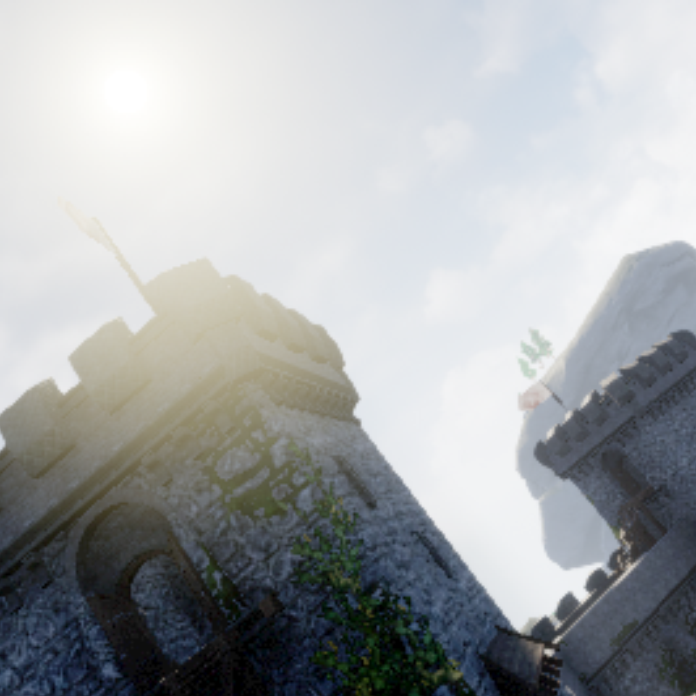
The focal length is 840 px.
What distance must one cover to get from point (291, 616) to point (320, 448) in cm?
430

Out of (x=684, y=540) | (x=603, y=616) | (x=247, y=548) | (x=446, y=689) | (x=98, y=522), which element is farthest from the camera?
(x=684, y=540)

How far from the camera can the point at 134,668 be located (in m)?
19.9

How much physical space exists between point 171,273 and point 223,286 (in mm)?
1331

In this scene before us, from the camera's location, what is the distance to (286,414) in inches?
838

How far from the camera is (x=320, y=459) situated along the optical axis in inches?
829

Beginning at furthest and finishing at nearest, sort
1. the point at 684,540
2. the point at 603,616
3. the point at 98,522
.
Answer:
1. the point at 684,540
2. the point at 603,616
3. the point at 98,522

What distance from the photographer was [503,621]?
2652 centimetres

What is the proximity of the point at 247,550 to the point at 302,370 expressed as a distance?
618 cm

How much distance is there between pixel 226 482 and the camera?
792 inches

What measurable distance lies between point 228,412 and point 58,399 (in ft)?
15.6

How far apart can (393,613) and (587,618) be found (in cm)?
3986

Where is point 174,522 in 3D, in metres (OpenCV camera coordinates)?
(-4.25, 4.10, 20.19)

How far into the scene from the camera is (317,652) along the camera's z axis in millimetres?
18892

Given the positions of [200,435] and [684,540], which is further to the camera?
[684,540]

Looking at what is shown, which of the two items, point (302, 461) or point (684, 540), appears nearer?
point (302, 461)

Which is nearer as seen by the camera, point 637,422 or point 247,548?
point 247,548

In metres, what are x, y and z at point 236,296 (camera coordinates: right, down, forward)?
(-3.13, -1.43, 22.65)

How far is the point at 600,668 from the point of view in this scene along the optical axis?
5296 cm

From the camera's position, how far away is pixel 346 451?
24420 millimetres

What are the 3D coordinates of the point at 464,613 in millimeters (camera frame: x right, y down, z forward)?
(2907, 6835, 22692)

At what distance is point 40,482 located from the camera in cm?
2084

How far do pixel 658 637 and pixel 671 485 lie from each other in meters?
11.1
